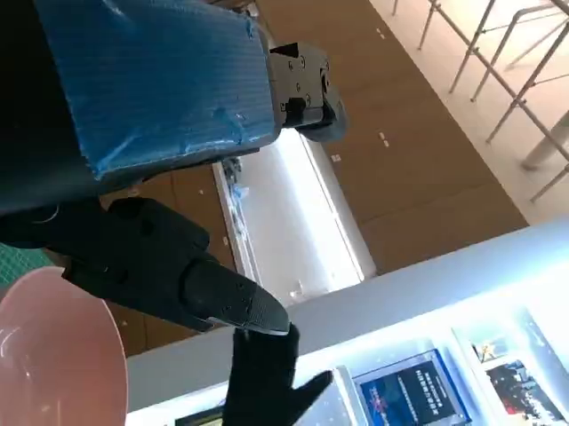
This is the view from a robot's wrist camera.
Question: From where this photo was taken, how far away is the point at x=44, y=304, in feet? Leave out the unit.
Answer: 1.0

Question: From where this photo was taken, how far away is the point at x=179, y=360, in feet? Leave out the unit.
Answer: 3.5

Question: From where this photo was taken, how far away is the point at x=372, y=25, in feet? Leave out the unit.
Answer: 8.7

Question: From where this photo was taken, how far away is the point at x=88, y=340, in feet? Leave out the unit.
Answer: 1.1

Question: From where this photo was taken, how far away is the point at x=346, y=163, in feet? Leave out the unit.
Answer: 6.9

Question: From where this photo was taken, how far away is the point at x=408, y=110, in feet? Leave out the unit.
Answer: 7.3

